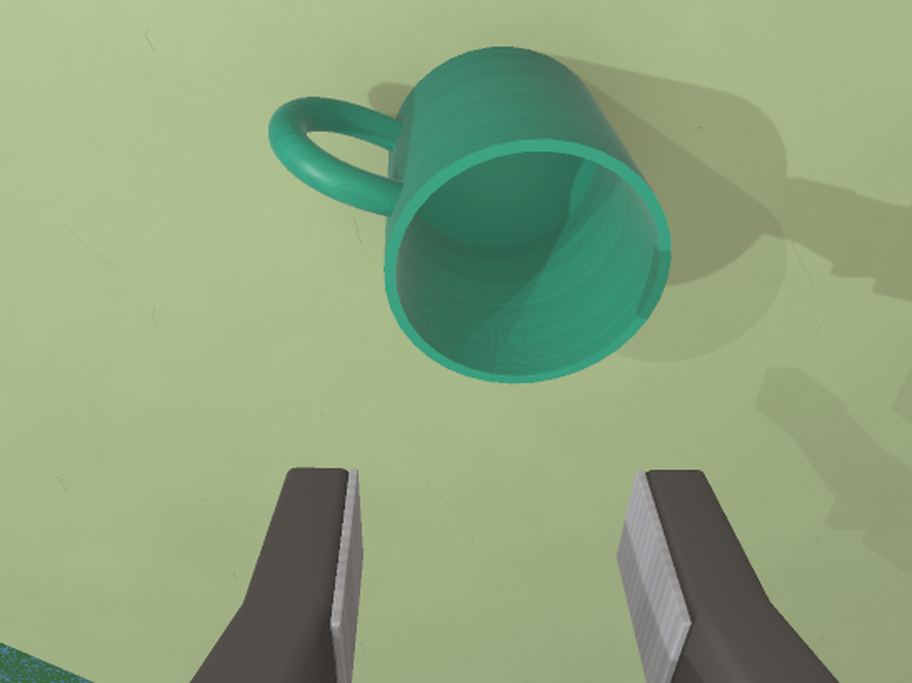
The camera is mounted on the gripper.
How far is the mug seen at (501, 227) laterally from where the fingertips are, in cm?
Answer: right by 1.5 cm
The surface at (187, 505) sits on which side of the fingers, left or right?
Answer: left
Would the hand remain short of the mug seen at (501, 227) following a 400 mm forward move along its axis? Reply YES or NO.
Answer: NO
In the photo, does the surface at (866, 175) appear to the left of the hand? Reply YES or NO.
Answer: NO
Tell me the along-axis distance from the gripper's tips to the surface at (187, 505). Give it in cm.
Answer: about 16.0 cm
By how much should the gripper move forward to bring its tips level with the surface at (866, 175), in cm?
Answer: about 17.0 cm
